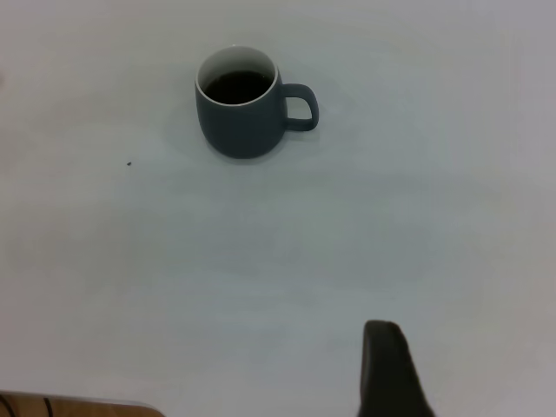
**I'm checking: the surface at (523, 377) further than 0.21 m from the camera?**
yes

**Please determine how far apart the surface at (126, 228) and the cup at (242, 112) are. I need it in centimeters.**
16.9 cm

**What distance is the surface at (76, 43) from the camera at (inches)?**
26.6 in

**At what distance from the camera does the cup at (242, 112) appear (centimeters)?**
52.1 cm

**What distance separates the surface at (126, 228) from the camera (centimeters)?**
54.4 cm

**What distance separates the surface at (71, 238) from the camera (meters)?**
0.540 m

